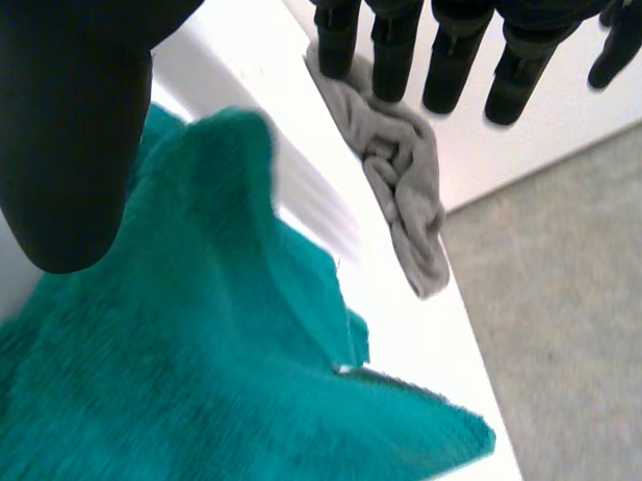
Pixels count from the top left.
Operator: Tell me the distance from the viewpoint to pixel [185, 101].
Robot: around 9.5 inches
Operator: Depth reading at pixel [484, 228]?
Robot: around 32.8 inches
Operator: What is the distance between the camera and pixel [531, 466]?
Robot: around 22.6 inches
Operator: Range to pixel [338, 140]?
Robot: around 19.3 inches
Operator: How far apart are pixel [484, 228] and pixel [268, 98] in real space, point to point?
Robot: around 24.2 inches
